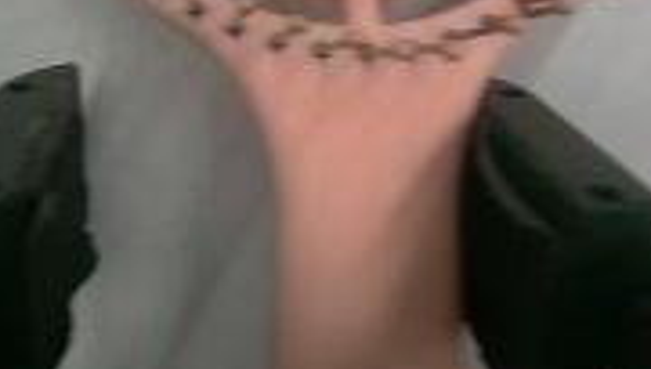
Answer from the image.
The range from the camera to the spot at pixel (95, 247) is 10.4 cm.
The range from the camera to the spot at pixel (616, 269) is 7.5 cm.
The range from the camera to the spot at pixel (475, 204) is 8.6 cm.
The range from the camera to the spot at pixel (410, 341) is 8.1 cm.
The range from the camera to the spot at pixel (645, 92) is 11.4 cm.
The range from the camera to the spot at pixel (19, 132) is 7.8 cm.
